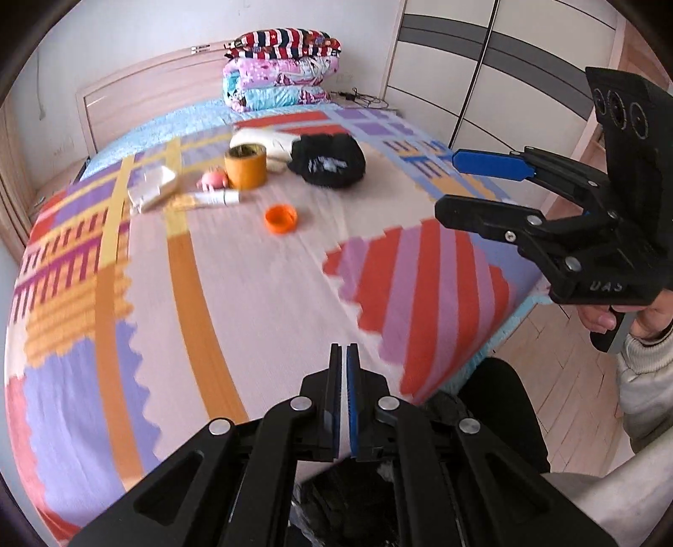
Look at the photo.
Seen from the camera, the pale crumpled packet at (151, 191) lies at a depth of 249 mm.
Going straight from the surface at (534, 350) to the orange cap at (281, 219) covers 1448 mm.
By my estimate, the small pink toy at (214, 180) is 249 mm from the camera.
The real-world distance between the black bag at (327, 160) and the pale crumpled packet at (151, 191) is approximately 219 mm.
The segment joining the upright orange tape roll at (246, 167) and the bed at (261, 295) has a length of 145 mm.
